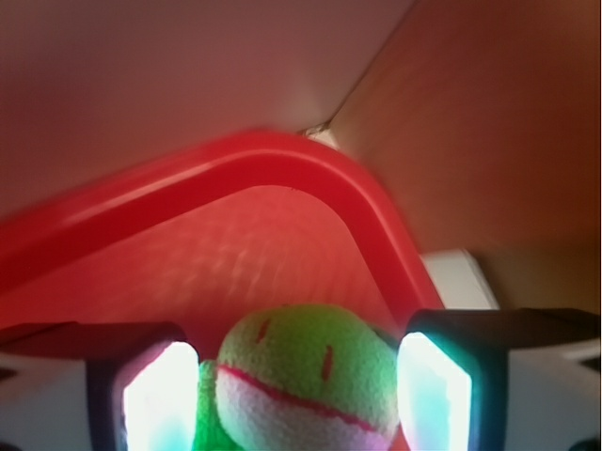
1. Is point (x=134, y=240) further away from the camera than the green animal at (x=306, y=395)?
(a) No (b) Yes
b
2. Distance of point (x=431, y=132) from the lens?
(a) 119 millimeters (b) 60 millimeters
a
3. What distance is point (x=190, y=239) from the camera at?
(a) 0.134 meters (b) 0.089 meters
a
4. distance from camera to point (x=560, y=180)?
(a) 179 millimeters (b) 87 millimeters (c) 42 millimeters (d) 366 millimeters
b
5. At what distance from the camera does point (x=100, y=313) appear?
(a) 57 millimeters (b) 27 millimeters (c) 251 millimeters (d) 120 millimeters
d
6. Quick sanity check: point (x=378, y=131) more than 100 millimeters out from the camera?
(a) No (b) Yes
b
